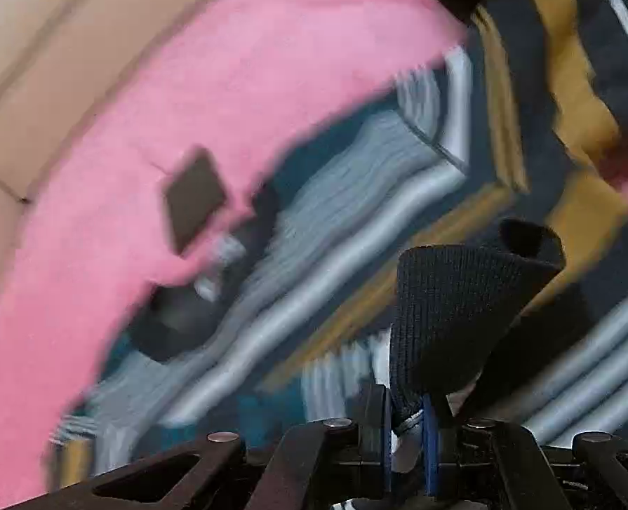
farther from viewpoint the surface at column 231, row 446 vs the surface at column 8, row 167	The surface at column 8, row 167
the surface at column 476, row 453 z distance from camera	0.09 meters
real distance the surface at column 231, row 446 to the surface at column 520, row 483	0.05 meters
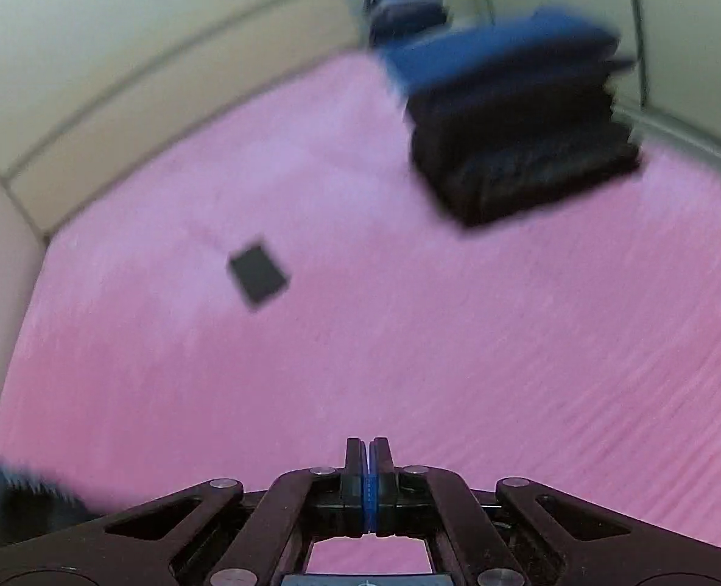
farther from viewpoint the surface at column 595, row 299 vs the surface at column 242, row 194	The surface at column 242, row 194
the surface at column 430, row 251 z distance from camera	0.68 meters
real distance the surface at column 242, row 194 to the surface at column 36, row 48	1.18 meters
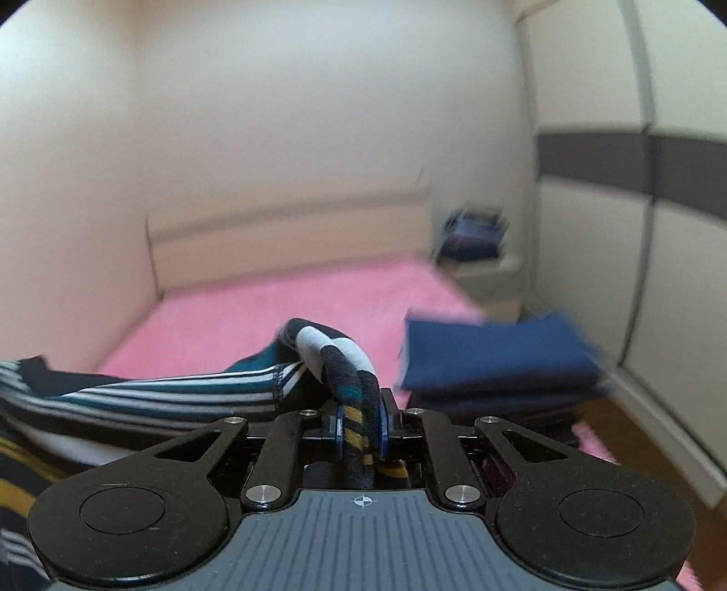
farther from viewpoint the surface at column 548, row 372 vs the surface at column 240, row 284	The surface at column 240, row 284
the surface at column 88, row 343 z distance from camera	1.02 meters
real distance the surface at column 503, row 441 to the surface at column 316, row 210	1.70 meters
